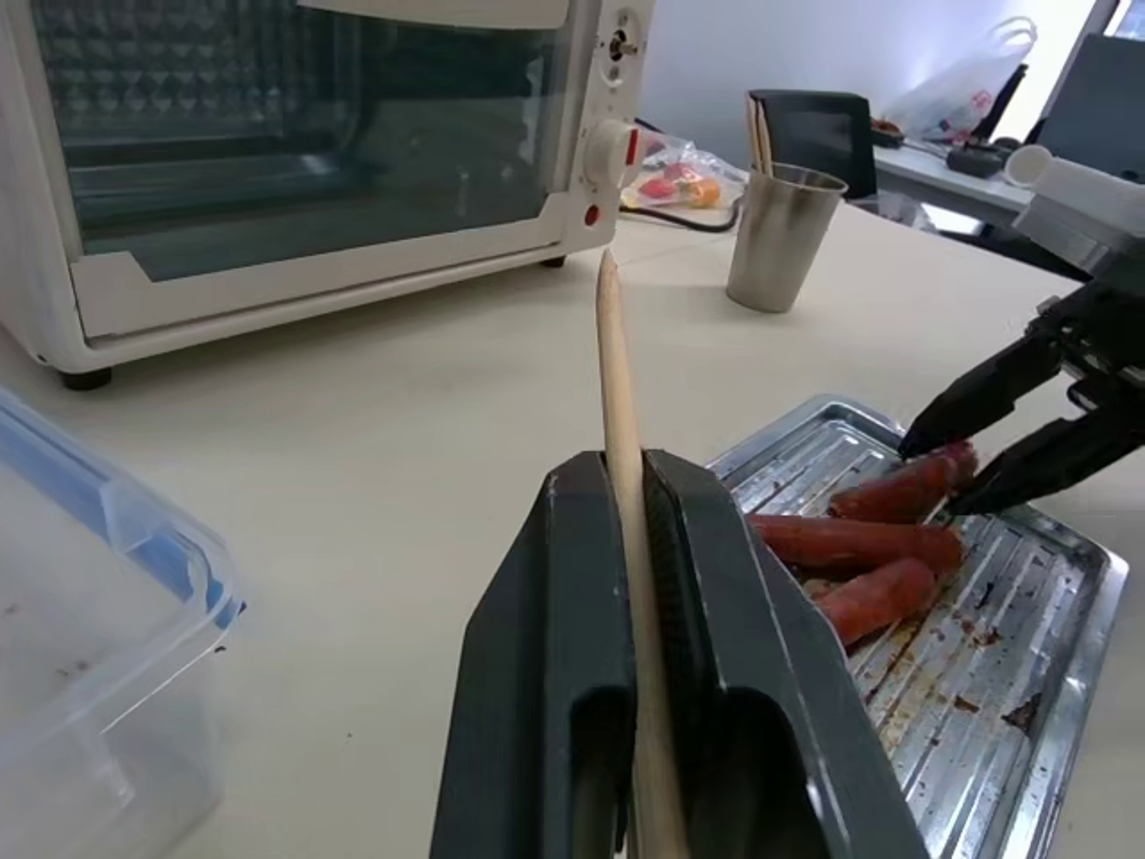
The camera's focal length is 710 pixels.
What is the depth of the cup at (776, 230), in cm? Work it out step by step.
Physical size ≈ 10.5 cm
Endpoints: (743, 303), (805, 168)
Size in pixels = √((805 − 743)² + (303 − 168)²) = 149 px
Depth = focal length × physical size ÷ size in pixels = 710 × 10.5 ÷ 149 = 50.0 cm
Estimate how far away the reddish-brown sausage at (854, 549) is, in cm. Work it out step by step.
Physical size ≈ 1.7 cm
Endpoints: (853, 567), (856, 520)
Size in pixels = √((856 − 853)² + (567 − 520)²) = 47 px
Depth = focal length × physical size ÷ size in pixels = 710 × 1.7 ÷ 47 = 25.7 cm
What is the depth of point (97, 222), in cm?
26.6
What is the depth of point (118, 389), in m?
0.301
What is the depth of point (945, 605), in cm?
26.1
